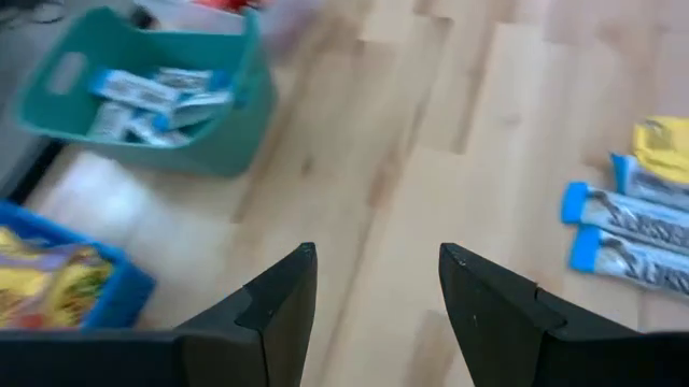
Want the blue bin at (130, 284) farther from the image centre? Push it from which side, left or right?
Right.

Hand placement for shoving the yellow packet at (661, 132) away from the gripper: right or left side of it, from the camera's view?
Left.

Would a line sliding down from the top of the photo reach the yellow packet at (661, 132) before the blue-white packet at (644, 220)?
Yes.

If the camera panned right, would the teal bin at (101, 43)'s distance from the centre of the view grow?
Yes.

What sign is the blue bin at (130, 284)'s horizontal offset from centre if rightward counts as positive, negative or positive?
Negative.

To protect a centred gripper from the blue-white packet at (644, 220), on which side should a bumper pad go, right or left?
Right.

